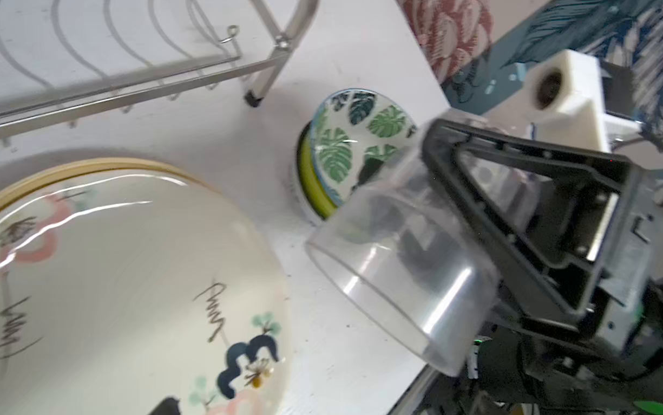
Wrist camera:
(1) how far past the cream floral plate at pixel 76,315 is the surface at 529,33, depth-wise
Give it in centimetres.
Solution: 35.8
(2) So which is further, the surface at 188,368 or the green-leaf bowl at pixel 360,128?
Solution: green-leaf bowl at pixel 360,128
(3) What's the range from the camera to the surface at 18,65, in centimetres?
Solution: 25.5
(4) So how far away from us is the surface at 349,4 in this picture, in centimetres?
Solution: 53.8
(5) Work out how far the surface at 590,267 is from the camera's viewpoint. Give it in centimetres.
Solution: 14.8
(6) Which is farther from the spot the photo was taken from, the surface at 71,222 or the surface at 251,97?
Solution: surface at 251,97
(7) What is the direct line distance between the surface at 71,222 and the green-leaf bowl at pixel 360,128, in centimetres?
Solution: 24.5
